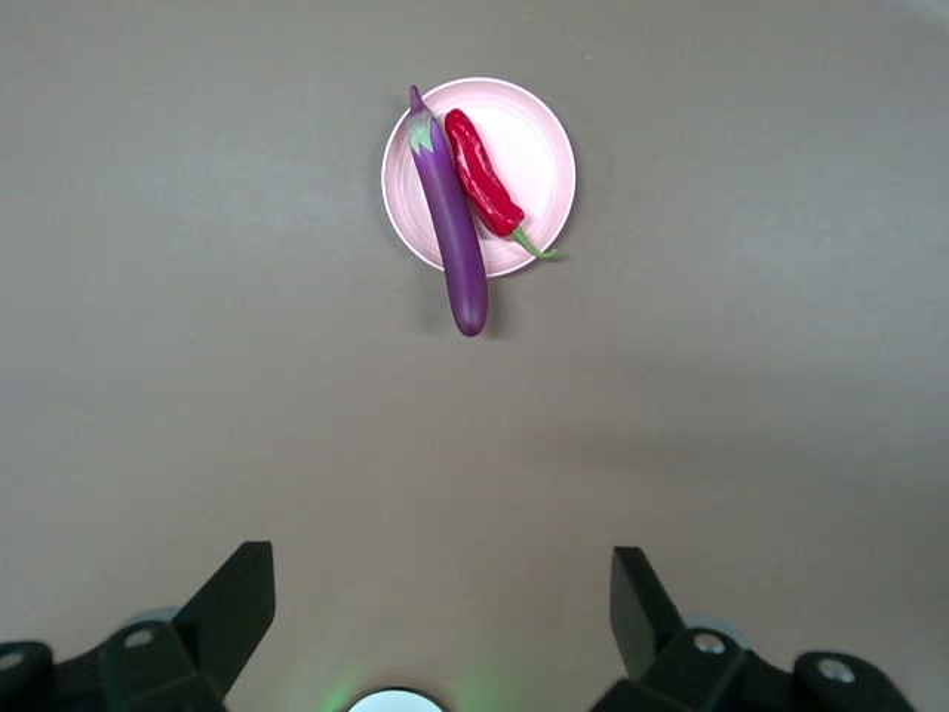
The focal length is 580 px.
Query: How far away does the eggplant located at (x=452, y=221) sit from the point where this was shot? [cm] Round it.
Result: 56 centimeters
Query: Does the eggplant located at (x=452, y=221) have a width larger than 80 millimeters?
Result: Nope
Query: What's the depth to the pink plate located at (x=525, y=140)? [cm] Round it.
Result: 59 centimeters
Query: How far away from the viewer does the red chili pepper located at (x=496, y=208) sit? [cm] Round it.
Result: 58 centimeters
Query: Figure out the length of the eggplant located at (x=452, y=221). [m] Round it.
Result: 0.24 meters
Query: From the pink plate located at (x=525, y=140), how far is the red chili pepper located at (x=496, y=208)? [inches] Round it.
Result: 3 inches
